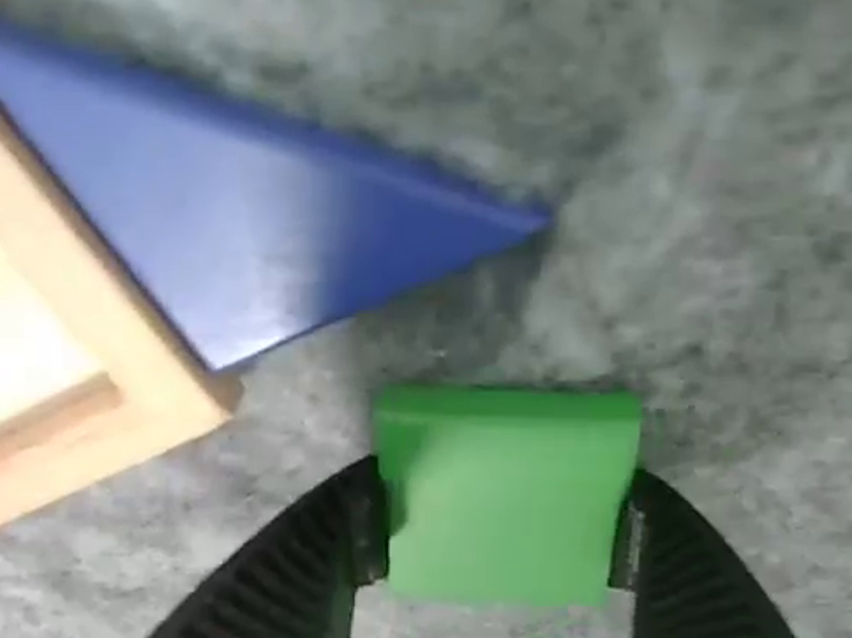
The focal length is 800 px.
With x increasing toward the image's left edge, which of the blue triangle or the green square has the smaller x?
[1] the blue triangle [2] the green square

[2]

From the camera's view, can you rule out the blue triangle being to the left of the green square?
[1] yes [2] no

[2]

